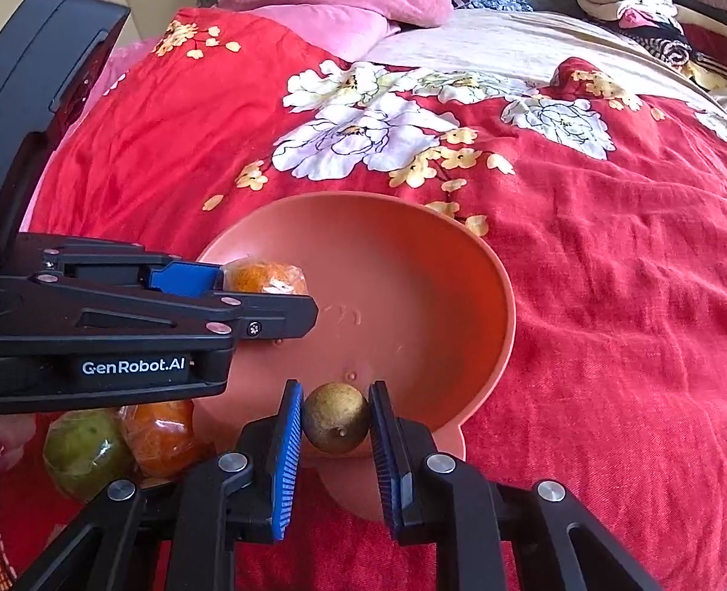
(1) Let me know the depth of point (207,432). (Unit: mm)
Solution: 126
(2) Assess if point (98,44) is at a larger distance from the camera than point (267,345). (Y/N)
Solution: N
(3) Which is more close to camera, point (515,364) or point (121,36)?
Solution: point (515,364)
(4) For this image, is the camera closer to point (273,445) or not, when compared with point (238,92)? (Y/N)
Solution: Y
